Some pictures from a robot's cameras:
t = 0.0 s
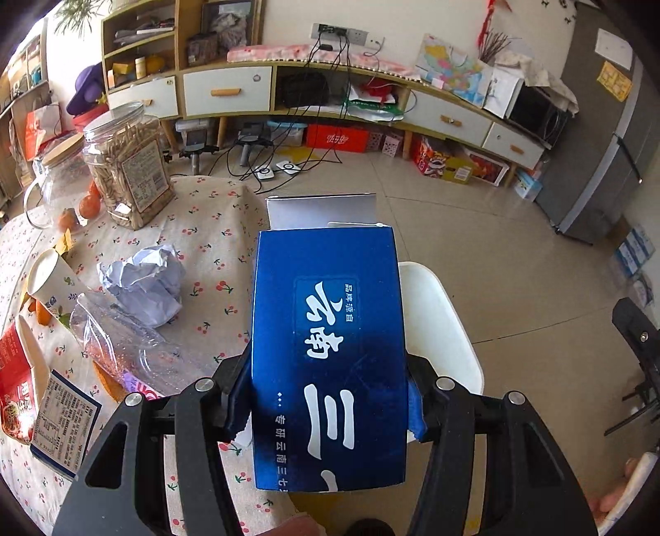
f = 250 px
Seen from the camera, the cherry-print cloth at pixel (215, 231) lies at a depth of 281 mm.
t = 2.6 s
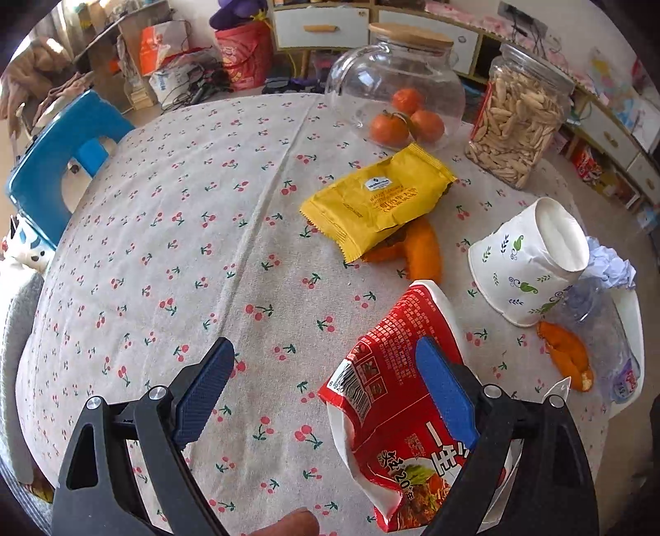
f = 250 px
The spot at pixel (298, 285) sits 181 mm from the camera.
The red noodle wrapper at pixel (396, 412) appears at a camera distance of 108 mm.
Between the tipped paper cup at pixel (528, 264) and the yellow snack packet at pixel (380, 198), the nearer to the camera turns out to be the tipped paper cup.
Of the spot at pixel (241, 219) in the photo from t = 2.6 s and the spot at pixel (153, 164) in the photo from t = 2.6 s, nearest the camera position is the spot at pixel (241, 219) in the photo from t = 2.6 s.
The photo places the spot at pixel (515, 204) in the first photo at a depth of 1133 mm.
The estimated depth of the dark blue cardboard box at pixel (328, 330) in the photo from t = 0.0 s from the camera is 88 mm.
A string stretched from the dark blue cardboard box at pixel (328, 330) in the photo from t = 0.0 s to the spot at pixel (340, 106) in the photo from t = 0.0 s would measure 1069 mm.
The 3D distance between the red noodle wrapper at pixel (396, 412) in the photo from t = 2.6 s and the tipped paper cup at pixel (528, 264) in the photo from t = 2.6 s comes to 113 mm.
